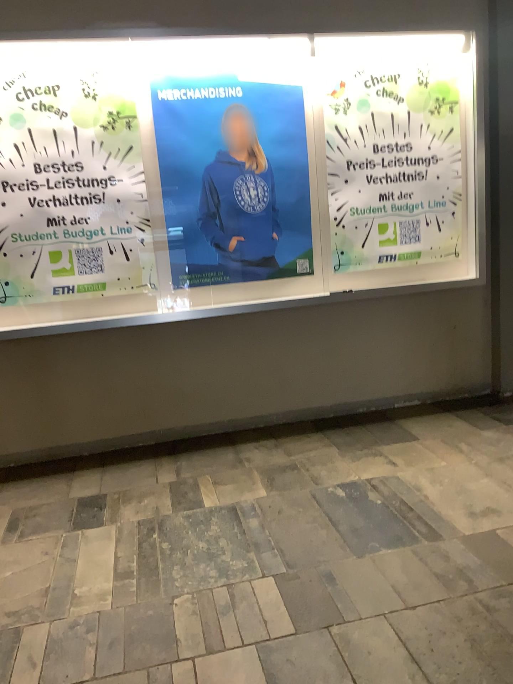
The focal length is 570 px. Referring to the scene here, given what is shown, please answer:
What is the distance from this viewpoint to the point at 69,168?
2982 millimetres

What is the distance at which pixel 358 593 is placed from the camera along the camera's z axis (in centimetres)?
184

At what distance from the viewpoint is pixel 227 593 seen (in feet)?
6.22

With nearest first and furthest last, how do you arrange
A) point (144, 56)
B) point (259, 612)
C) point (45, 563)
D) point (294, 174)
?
point (259, 612) < point (45, 563) < point (144, 56) < point (294, 174)

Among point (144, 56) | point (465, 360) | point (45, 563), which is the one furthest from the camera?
point (465, 360)

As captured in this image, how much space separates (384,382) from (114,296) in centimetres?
174

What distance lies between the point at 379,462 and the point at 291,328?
998mm

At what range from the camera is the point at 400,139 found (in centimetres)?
333

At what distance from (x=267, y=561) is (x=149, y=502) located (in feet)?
2.48

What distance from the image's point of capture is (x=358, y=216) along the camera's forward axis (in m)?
3.36

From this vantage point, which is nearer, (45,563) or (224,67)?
(45,563)

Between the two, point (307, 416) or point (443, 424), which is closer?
point (443, 424)

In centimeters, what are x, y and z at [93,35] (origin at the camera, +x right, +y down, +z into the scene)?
(-81, -150, 285)

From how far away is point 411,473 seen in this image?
8.71ft

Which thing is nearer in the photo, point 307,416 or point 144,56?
point 144,56

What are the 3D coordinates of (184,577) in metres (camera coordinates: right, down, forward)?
(-0.25, 0.85, 2.01)

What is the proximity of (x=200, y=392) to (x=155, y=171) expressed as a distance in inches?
50.5

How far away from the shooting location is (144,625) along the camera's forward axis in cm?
177

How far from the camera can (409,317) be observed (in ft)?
11.7

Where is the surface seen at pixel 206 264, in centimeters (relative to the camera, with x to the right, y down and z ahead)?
(-28, -39, 321)

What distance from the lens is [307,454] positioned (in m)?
2.99

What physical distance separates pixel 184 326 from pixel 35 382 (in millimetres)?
881

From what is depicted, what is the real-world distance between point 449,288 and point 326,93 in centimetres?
140
